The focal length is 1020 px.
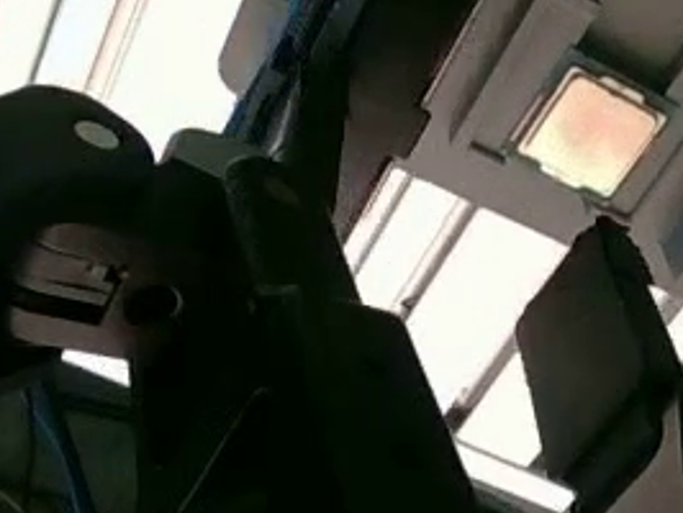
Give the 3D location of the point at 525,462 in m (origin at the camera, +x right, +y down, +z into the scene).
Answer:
(0.070, 0.079, 0.386)

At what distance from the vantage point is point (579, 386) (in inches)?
5.43

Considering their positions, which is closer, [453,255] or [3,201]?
[3,201]

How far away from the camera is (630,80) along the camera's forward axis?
28.6 centimetres

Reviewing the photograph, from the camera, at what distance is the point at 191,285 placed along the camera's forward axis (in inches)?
4.26

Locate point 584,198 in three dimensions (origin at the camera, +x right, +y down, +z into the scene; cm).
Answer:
(7.3, -1.7, 30.5)

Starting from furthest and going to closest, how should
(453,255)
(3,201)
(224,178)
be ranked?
(453,255) > (224,178) > (3,201)

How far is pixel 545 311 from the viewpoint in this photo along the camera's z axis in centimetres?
15.5

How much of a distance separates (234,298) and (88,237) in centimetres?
1.6

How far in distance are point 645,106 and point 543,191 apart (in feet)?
0.141

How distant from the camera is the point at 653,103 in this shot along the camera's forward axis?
286mm

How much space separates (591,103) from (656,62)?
0.024 m

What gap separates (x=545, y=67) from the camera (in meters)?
0.284

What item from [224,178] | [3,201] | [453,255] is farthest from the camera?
[453,255]

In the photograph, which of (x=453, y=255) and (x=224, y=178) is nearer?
(x=224, y=178)

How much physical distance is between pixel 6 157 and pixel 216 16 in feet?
0.695

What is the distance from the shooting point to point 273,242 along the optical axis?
10.6 centimetres

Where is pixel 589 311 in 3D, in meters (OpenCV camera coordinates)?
(0.035, 0.008, 0.143)

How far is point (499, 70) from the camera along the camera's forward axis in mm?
285

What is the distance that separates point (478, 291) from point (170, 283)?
9.70 inches

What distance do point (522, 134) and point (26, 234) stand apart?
217 mm

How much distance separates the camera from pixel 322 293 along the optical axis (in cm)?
9.8
